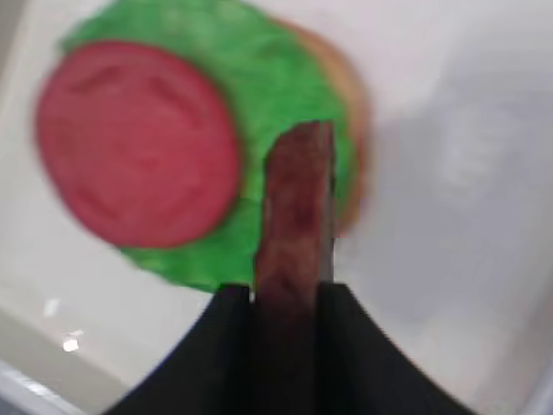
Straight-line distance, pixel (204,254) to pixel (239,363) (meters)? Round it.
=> roughly 0.14 meters
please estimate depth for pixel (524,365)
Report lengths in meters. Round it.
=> roughly 0.25 meters
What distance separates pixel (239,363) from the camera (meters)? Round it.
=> roughly 0.10 meters
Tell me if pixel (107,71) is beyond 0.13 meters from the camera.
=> yes
